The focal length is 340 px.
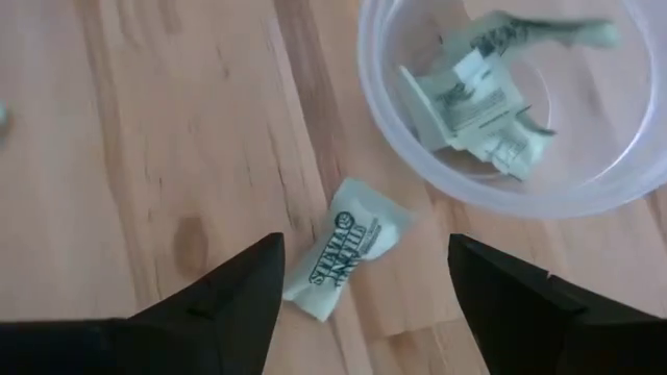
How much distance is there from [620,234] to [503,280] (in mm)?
103

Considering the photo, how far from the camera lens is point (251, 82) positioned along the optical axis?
0.538 feet

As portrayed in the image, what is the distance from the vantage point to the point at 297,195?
0.154 m

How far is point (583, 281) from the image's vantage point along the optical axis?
13.9 centimetres

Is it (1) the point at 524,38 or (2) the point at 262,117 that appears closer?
(1) the point at 524,38

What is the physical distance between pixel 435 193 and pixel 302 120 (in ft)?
0.227

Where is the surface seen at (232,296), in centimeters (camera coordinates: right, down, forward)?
(-2.1, 2.1, 6.8)

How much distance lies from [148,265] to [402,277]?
0.116 metres

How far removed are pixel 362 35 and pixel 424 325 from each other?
115 millimetres

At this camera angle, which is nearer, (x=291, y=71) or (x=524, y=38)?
(x=524, y=38)

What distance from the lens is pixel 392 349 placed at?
0.463 ft

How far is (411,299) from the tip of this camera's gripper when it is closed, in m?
0.049

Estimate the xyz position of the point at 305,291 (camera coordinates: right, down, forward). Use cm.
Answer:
(-1.3, 4.4, 14.6)

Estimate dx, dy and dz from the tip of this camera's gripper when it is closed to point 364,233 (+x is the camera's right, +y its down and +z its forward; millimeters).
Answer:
(1, 1, 38)

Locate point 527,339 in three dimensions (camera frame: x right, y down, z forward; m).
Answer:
(0.040, 0.031, 0.070)

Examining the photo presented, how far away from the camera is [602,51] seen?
15.1 centimetres

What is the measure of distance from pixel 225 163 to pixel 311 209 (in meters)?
0.047

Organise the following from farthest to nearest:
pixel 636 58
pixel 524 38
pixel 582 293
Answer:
pixel 636 58 → pixel 524 38 → pixel 582 293

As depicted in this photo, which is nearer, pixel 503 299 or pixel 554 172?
pixel 503 299

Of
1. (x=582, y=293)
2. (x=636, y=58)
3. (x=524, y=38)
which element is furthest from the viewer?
(x=636, y=58)

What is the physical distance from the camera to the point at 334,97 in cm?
15.9

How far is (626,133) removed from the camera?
0.145m

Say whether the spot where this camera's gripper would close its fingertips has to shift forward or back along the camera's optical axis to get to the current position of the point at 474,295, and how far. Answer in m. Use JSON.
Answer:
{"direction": "back", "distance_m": 0.019}

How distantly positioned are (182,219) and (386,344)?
0.350 feet

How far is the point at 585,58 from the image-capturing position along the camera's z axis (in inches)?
5.97

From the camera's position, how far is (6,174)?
16.8 centimetres

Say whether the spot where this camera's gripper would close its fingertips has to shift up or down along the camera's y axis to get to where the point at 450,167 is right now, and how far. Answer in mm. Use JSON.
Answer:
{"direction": "up", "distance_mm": 28}
